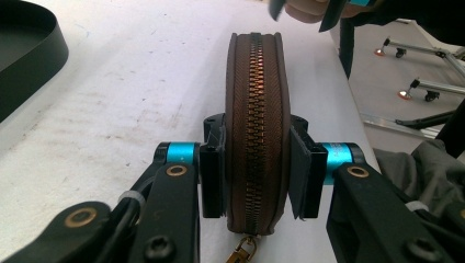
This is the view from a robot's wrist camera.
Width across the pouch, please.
2.4 cm
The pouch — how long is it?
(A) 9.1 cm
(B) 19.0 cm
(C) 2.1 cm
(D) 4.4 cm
A
